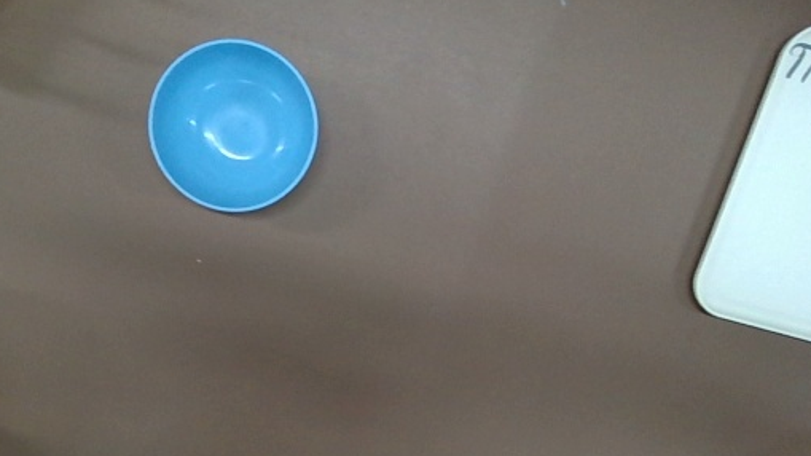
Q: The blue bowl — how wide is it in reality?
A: My estimate is 0.138 meters.
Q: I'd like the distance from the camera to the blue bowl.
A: Roughly 0.530 meters.
